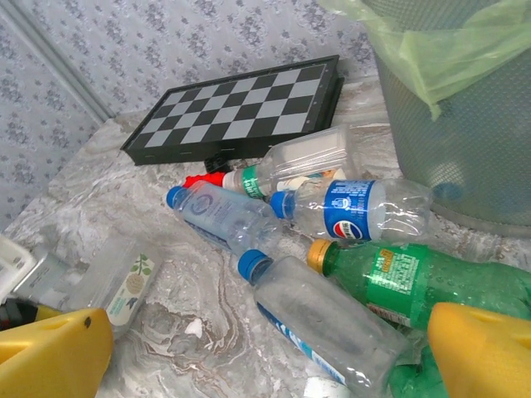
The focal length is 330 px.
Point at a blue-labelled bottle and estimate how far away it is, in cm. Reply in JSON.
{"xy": [334, 329], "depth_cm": 22.2}
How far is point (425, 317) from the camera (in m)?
0.21
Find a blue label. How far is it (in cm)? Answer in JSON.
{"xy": [347, 196], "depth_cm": 28.9}
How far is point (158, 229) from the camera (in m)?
0.45
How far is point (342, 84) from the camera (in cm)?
50.5
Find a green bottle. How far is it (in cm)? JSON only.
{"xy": [399, 281], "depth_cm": 22.3}
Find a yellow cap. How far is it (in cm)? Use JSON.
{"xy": [319, 246], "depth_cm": 28.1}
